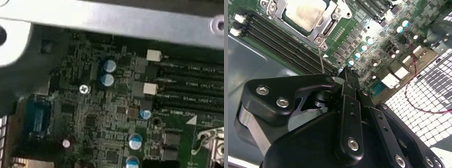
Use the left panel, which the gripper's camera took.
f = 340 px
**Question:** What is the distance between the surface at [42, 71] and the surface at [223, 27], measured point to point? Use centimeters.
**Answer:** 10.3

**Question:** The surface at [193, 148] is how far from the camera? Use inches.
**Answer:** 8.9

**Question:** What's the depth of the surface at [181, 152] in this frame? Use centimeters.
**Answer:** 22.7

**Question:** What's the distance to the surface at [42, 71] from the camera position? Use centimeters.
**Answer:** 16.0

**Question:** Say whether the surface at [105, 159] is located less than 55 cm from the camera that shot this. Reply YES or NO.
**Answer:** YES

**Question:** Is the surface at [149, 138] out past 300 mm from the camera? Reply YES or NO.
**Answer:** NO

